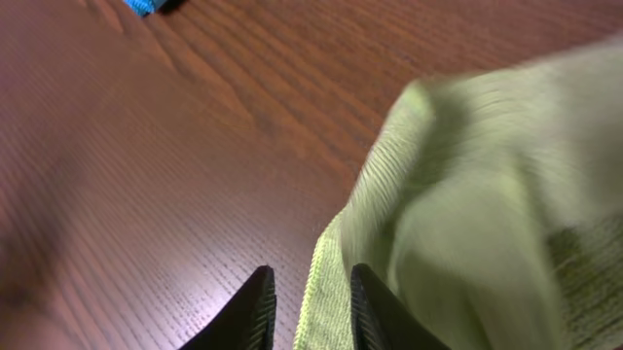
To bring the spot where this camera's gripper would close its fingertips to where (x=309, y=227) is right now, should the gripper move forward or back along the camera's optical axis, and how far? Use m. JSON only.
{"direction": "forward", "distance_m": 0.094}

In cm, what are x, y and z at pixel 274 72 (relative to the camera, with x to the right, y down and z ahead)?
(-2.4, -7.2, 22.3)

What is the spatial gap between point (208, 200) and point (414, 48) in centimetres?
16.7

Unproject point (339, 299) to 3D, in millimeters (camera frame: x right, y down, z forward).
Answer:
(16, 68, 169)

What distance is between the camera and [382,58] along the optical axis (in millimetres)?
207

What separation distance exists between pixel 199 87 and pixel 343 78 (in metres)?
0.108

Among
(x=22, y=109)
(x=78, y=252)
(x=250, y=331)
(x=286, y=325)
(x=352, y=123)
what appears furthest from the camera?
(x=22, y=109)

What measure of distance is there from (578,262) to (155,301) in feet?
0.757

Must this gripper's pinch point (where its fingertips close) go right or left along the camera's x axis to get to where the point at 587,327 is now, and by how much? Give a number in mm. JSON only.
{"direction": "right", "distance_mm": 120}

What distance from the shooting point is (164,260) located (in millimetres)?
205

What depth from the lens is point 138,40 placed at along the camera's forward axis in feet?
0.865

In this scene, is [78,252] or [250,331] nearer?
[250,331]

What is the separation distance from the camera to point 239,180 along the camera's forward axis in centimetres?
20.8

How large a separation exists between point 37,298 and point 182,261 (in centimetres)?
11.7

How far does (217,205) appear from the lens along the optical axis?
207mm

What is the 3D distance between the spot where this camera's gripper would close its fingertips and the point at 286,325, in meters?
0.098

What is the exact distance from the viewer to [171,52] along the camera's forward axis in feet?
0.824

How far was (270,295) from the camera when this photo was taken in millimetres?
87

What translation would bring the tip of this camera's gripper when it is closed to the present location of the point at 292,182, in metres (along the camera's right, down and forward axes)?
(-0.010, -0.029, 0.104)

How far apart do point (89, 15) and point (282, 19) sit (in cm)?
19.2

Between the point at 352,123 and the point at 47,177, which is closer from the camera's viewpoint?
the point at 352,123

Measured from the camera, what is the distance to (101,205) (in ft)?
0.750

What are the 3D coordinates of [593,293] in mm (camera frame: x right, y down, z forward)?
(124, 52, 136)

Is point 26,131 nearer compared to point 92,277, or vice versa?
point 92,277

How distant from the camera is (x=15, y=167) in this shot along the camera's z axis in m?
0.259

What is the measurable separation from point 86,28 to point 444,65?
0.306 meters

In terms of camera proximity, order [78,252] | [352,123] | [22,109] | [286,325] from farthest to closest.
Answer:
[22,109]
[78,252]
[352,123]
[286,325]
